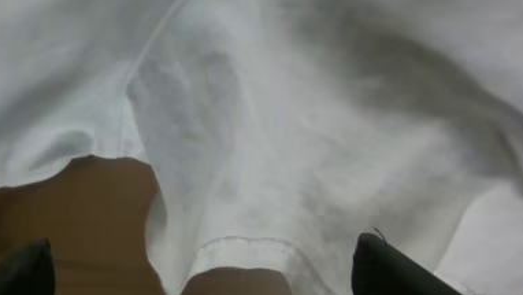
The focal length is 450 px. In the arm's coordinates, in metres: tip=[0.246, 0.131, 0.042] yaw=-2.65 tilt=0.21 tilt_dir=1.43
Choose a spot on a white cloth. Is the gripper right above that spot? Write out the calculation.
White cloth: at (345, 41)
Spot straight below the gripper: (220, 138)
Error right in the picture ~ 0.031 m
Error up in the picture ~ 0.031 m
Picture right, in the arm's axes = (cos(yaw), sin(yaw)) = (cos(-2.65), sin(-2.65)) = (-0.882, -0.472)
Picture up, in the arm's axes = (-sin(yaw), cos(yaw)) = (0.472, -0.882)
Move = error right * picture right + error up * picture up = 0.031 * (-0.882, -0.472) + 0.031 * (0.472, -0.882) = (-0.013, -0.042) m
Target = tip + move = (0.246, 0.131) + (-0.013, -0.042) = (0.233, 0.089) m
Length of the move = sqrt((-0.013)**2 + (-0.042)**2) = 0.044 m
Lined up (within 0.02 m)? 0.044 >= 0.02, so no
